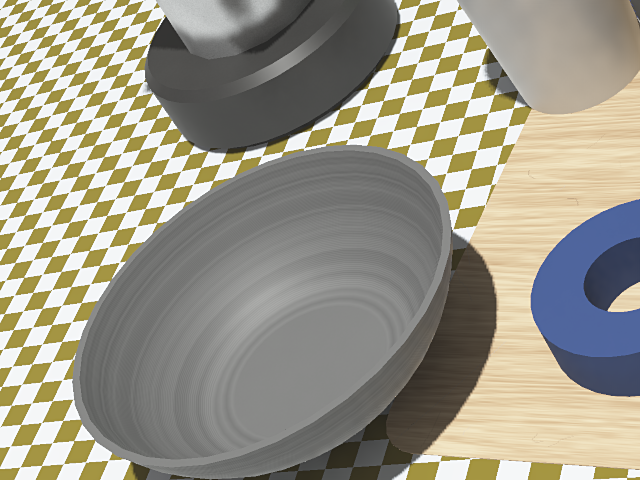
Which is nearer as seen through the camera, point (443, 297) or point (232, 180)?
point (443, 297)

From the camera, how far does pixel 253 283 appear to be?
0.60 meters

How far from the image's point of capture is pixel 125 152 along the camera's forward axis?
0.74m

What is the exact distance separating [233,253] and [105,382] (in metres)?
0.07

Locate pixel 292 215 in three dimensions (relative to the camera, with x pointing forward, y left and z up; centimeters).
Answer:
(59.4, 1.0, 0.9)

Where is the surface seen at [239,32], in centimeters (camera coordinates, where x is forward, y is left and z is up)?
(67.5, 3.4, 8.8)

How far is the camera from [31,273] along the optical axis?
70.2 centimetres

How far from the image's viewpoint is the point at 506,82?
637 millimetres

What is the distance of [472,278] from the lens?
56.1cm

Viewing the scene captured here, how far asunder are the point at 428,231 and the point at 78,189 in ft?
0.79

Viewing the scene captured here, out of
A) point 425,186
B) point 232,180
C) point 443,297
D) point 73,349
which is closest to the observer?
point 443,297

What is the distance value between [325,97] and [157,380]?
6.37 inches

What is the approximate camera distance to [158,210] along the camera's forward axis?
0.69 metres

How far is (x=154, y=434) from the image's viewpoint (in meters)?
0.55

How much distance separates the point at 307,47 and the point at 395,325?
15.7 cm

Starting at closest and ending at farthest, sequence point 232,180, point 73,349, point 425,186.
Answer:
point 425,186 → point 232,180 → point 73,349

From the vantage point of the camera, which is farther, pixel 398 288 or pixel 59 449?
pixel 59 449

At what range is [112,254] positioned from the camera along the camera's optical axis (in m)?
0.68

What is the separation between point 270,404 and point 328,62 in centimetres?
17.3

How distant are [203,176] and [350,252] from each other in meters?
0.13

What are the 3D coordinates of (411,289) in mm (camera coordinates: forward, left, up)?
(557, -32, -17)

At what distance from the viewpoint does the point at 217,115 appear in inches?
26.70

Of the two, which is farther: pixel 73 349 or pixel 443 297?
pixel 73 349
